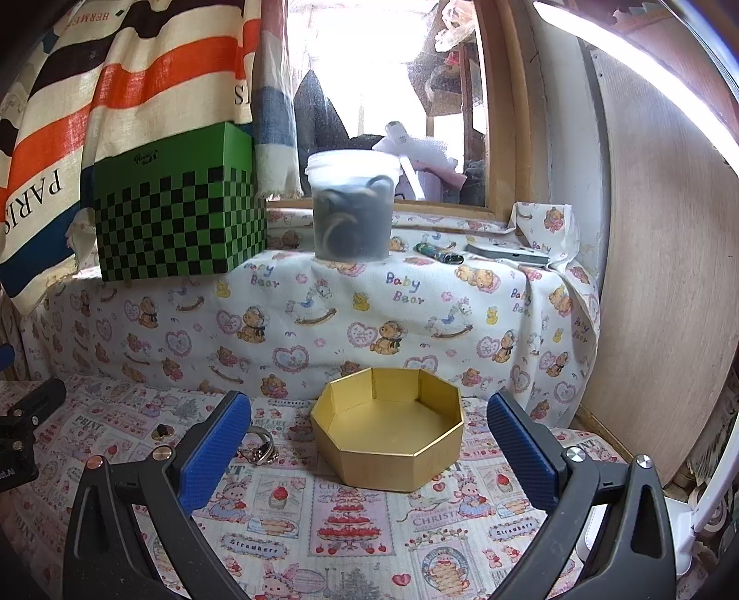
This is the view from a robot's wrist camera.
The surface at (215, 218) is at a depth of 0.200 metres.
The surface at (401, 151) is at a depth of 0.401 metres.
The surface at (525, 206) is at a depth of 0.332 metres.
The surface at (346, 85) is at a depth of 0.621 metres.
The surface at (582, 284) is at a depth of 0.254 metres.
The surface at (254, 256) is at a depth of 0.289 metres.
